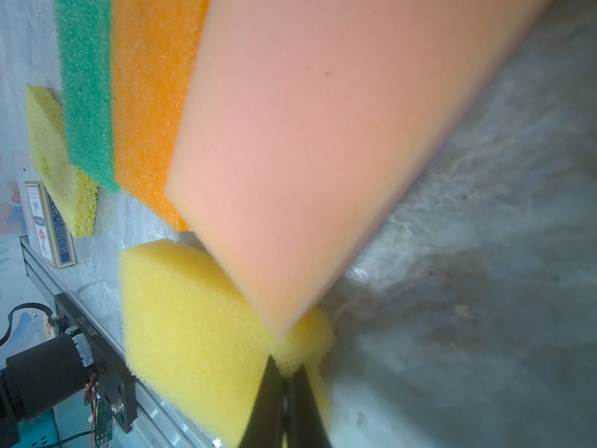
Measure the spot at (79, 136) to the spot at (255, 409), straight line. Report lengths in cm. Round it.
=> 19
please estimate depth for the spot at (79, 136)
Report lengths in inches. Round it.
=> 6
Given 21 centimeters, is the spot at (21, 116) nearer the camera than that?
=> no
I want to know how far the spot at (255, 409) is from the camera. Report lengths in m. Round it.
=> 0.07
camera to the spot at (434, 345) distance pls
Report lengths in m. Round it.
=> 0.08
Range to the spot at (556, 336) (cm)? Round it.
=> 7
